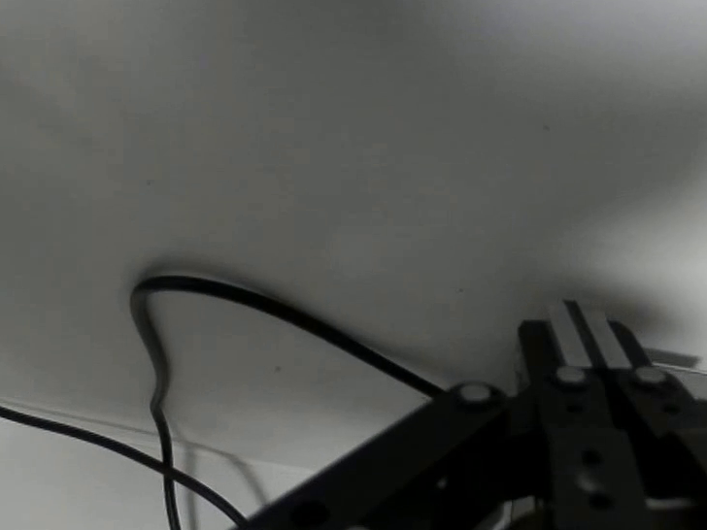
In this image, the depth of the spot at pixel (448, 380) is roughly 33.7 cm.
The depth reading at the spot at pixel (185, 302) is 32.4 cm.
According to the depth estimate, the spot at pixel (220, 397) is 43.2 cm from the camera.
